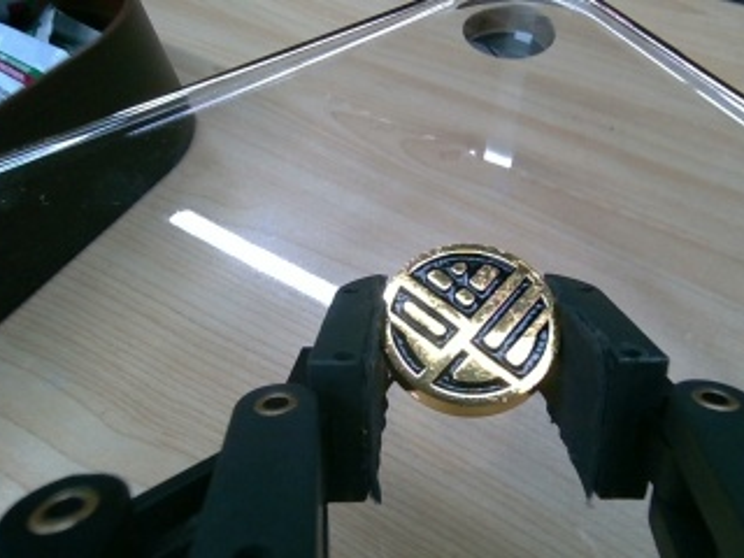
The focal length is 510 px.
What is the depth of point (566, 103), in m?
0.247
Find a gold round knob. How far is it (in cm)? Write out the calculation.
Position in the image: (470, 331)
Edges: (470, 245), (470, 415)
Span in the image = 415 - 245 = 170 px
Physical span ≈ 3.2 cm
Distance from the camera = focal length * physical span / span in the image = 510 * 3.2 / 170 = 9.6 cm
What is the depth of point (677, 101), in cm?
24.7
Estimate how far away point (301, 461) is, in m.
0.057
